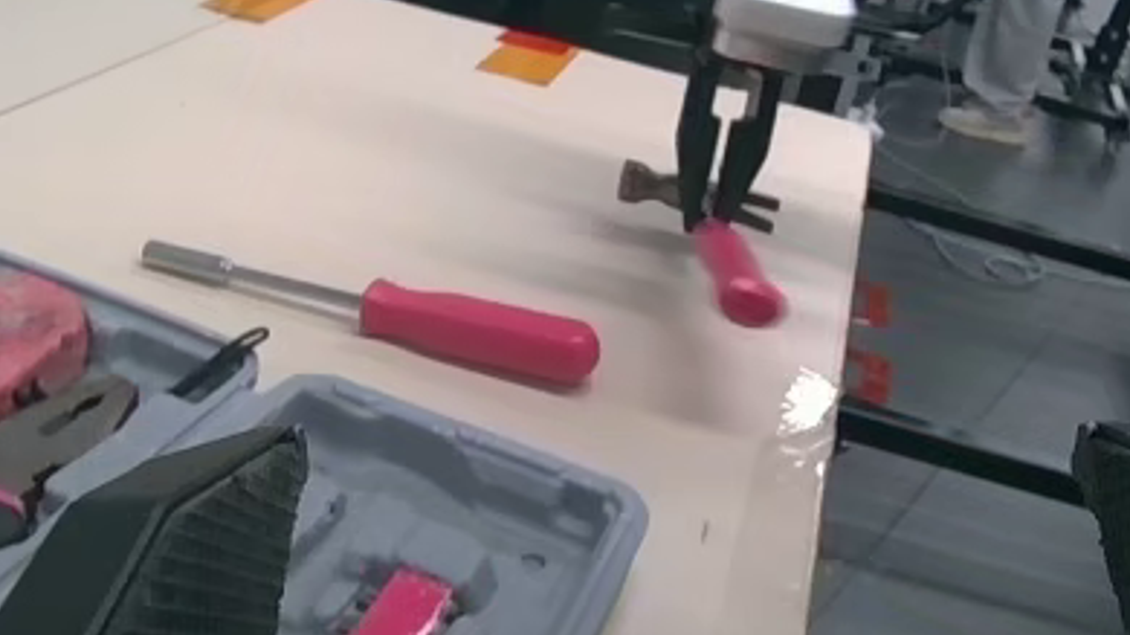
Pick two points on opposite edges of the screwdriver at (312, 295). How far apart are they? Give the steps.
Actual size ~ 17.3 cm
Edges: (143, 258), (599, 360)
Size in pixels = sqrt((599 - 143)**2 + (360 - 258)**2) = 467 px
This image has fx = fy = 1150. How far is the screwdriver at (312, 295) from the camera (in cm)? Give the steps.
Distance from the camera = focal length * actual size / size in pixels = 1150 * 17.3 / 467 = 42.6 cm
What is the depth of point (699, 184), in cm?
47.5
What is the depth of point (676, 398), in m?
0.42
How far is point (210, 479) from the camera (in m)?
0.08
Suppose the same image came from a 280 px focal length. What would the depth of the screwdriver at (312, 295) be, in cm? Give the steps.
Distance from the camera = focal length * actual size / size in pixels = 280 * 17.3 / 467 = 10.4 cm
